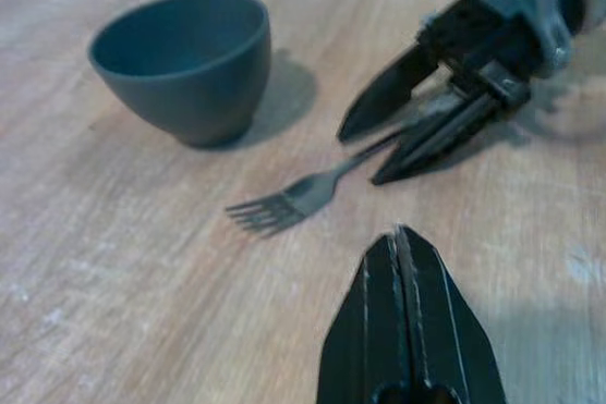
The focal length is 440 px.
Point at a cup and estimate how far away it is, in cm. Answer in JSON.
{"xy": [185, 59], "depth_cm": 27.6}
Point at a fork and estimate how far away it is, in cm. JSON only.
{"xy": [269, 215], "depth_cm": 22.6}
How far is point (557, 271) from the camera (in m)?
0.194
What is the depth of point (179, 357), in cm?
17.7
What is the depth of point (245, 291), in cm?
19.7
